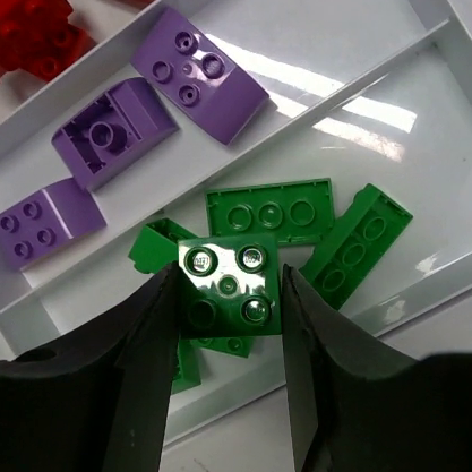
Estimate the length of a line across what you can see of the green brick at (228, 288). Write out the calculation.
Physical span ≈ 3.1 cm
Opposite edges: (226, 237), (230, 336)
Apparent span = √((230 - 226)² + (336 - 237)²) = 99 px
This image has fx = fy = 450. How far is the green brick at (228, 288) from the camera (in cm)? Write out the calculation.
Depth = focal length · physical span / apparent span = 450 · 3.1 / 99 = 14.1 cm
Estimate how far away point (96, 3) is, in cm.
23.7
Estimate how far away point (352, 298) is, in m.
0.235
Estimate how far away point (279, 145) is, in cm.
23.0
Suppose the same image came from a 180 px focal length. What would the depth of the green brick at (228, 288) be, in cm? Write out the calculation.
Depth = focal length · physical span / apparent span = 180 · 3.1 / 99 = 5.6 cm
